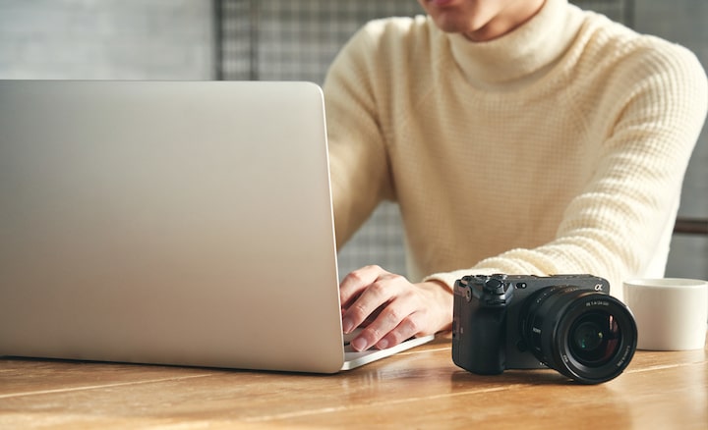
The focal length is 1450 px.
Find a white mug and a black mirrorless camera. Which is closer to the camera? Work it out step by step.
White mug: at (669, 312), depth ~ 131.3 cm
Black mirrorless camera: at (541, 326), depth ~ 115.8 cm
Depths: 115.8 < 131.3
Answer: black mirrorless camera
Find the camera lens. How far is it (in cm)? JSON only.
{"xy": [579, 332], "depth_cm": 116.7}
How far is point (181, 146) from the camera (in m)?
1.154
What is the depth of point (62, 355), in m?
1.237
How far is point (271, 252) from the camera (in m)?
1.148
